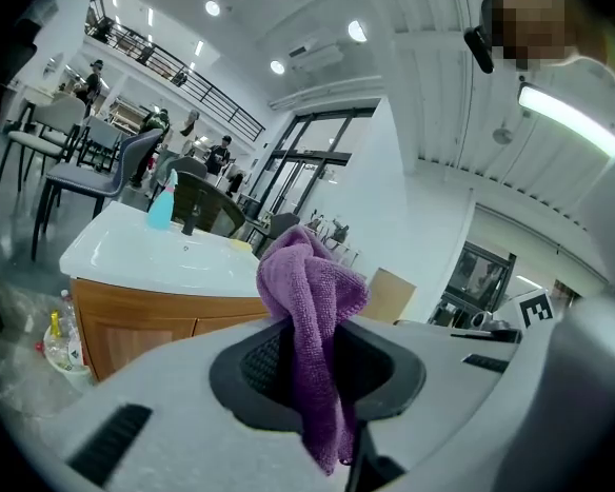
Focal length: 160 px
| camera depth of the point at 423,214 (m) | 2.05 |
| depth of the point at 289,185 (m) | 4.25 |
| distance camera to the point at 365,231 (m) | 2.53 |
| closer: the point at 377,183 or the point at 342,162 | point at 377,183 |
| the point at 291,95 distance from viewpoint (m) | 4.06 |
